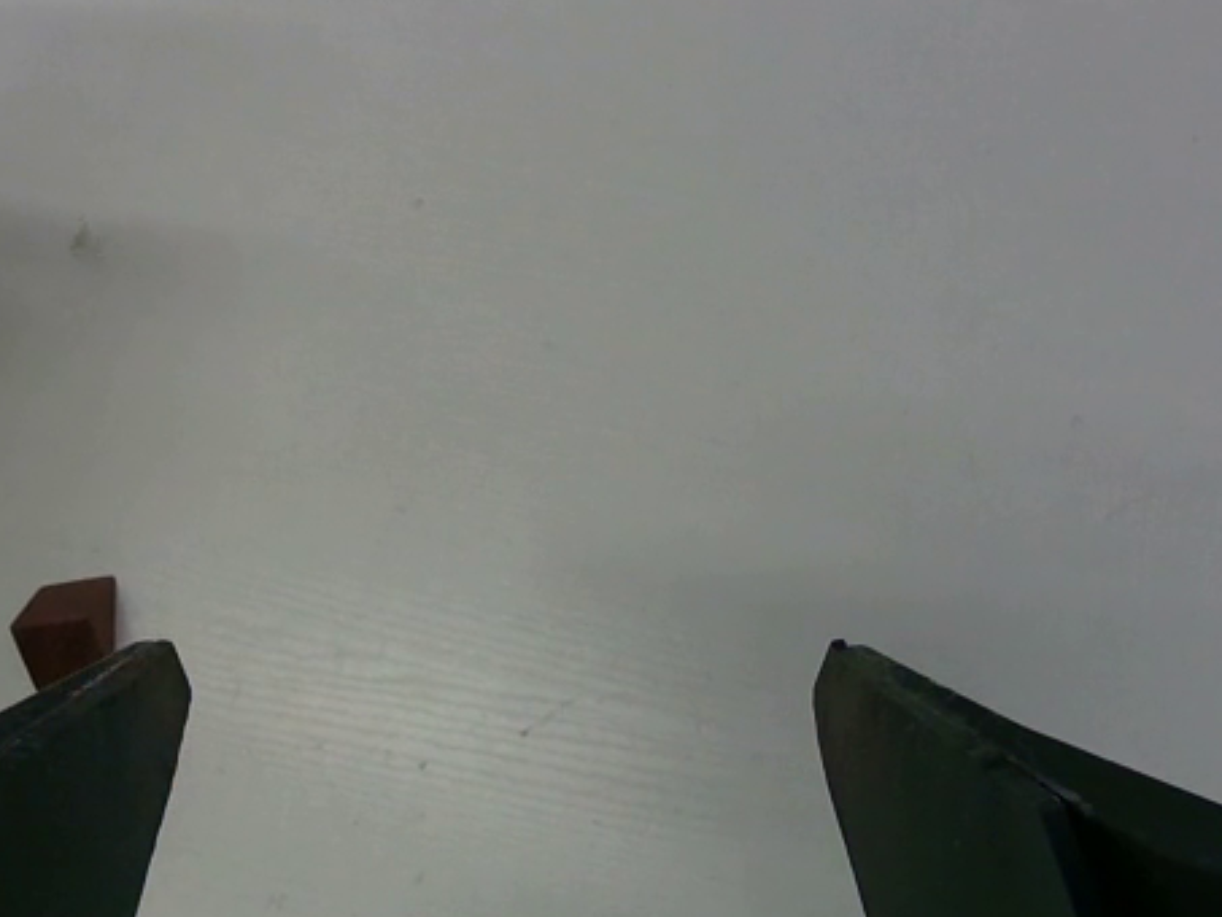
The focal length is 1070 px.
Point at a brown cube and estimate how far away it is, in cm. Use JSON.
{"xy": [66, 629], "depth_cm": 36.3}
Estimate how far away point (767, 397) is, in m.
0.376
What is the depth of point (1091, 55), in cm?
40.2
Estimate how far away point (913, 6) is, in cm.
42.1
